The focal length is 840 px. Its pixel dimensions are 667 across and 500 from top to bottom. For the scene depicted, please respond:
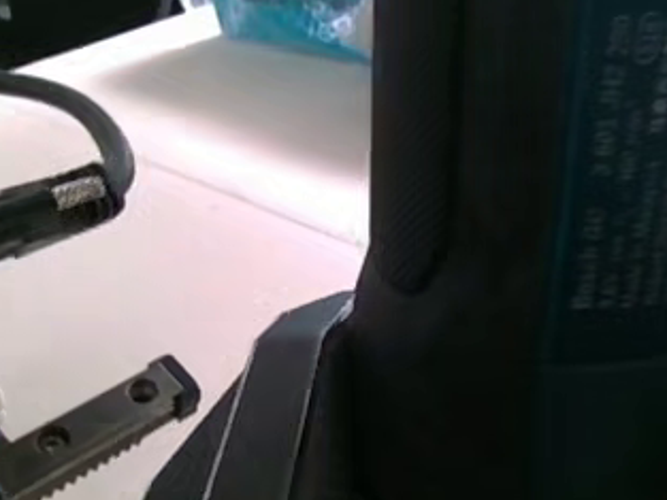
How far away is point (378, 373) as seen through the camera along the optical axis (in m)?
0.076

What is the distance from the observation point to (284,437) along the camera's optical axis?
0.067 metres

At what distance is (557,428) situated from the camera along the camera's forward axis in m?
0.068

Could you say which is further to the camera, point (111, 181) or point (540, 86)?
point (111, 181)

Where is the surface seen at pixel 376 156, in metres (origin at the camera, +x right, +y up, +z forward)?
(0.004, 0.008, 0.072)

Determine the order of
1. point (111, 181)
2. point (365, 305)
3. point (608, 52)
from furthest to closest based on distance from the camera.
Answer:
point (111, 181), point (365, 305), point (608, 52)

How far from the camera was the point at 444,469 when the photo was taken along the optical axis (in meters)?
0.074

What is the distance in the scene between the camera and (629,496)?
0.233 ft

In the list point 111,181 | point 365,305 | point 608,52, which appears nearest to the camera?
point 608,52

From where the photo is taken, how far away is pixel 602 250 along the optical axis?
6.2 cm

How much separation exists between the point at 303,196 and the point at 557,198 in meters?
0.405

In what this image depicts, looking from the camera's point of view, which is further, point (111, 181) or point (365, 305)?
point (111, 181)

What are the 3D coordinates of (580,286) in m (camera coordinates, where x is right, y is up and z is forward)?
(0.019, -0.003, 0.063)

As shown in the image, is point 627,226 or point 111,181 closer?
point 627,226

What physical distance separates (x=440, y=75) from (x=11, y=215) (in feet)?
0.300

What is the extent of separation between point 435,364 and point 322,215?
37.2cm

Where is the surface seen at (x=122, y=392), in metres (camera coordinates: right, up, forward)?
(-0.043, -0.030, 0.180)

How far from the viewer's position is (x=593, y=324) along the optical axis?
0.211 feet

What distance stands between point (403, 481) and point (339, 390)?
11mm

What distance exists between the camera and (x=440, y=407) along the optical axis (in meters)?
0.072

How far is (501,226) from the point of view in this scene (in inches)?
2.49
